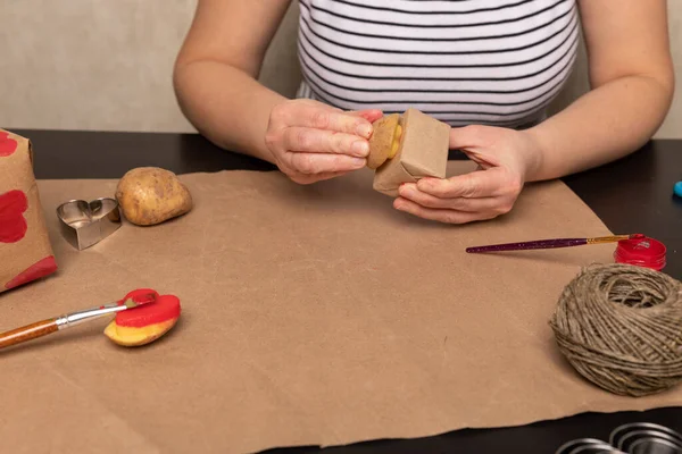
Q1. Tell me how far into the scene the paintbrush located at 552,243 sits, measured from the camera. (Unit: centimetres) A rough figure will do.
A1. Somewhere near 113 cm.

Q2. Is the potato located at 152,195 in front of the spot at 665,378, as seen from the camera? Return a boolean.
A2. false

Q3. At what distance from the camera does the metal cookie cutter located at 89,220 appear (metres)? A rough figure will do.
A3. It's about 1.20 m away.

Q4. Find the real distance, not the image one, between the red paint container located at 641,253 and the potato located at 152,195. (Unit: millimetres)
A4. My estimate is 476 mm.

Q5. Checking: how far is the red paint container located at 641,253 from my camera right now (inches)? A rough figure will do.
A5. 43 in or so.

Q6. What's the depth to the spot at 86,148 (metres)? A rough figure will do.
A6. About 1.35 m from the camera.

